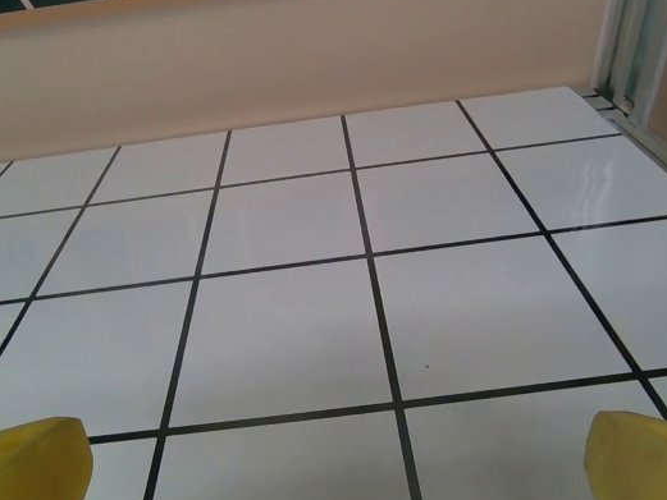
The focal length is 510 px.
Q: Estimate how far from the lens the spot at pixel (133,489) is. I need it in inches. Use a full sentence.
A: In camera coordinates, the spot at pixel (133,489) has a depth of 7.6 inches.
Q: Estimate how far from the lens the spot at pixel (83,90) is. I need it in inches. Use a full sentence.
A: In camera coordinates, the spot at pixel (83,90) has a depth of 18.0 inches.
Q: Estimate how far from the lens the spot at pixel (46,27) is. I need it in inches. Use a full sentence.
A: In camera coordinates, the spot at pixel (46,27) has a depth of 16.8 inches.
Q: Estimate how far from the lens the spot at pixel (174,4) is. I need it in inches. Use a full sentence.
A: In camera coordinates, the spot at pixel (174,4) has a depth of 16.6 inches.
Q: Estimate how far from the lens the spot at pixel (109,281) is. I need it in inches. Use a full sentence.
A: In camera coordinates, the spot at pixel (109,281) has a depth of 11.7 inches.
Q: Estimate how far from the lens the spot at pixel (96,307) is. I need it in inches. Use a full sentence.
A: In camera coordinates, the spot at pixel (96,307) has a depth of 11.0 inches.
